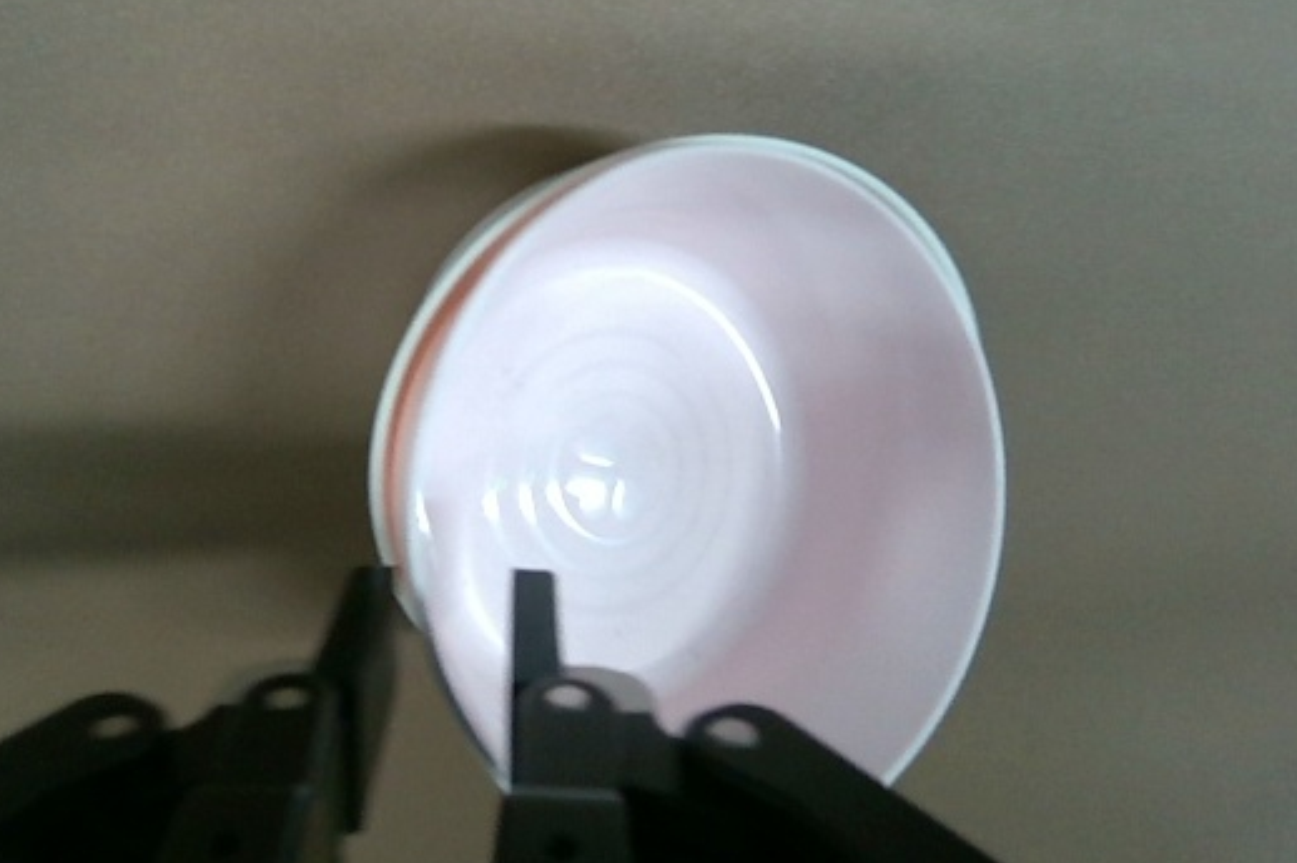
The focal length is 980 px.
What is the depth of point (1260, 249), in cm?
24.7
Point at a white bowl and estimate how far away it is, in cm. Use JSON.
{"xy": [691, 377], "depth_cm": 19.4}
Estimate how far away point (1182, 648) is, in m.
0.281
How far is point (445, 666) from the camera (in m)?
0.169
